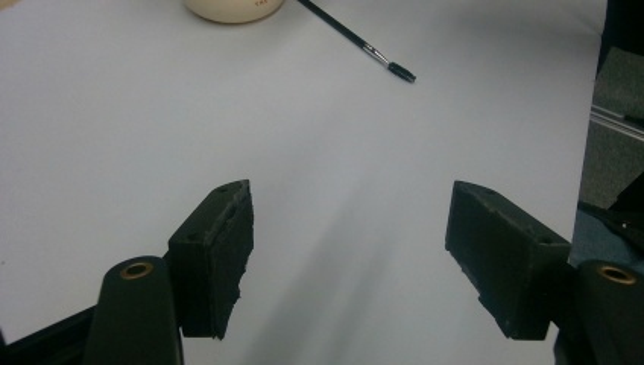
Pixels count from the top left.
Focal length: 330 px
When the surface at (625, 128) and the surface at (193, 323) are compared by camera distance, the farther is the surface at (625, 128).
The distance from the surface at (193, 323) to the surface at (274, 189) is 15.1cm.
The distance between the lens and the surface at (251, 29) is 30.3cm.
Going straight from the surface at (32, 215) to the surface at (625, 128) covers 157.3cm.
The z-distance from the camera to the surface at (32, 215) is 20.0cm.
